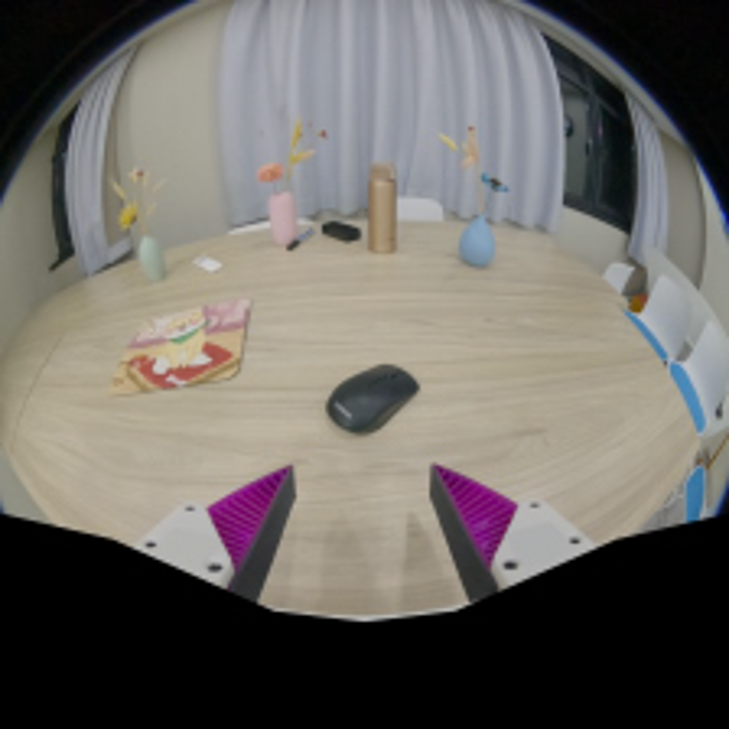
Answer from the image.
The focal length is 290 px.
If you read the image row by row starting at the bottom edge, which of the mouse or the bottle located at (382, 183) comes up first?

the mouse

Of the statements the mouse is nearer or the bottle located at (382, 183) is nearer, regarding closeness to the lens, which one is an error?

the bottle is nearer

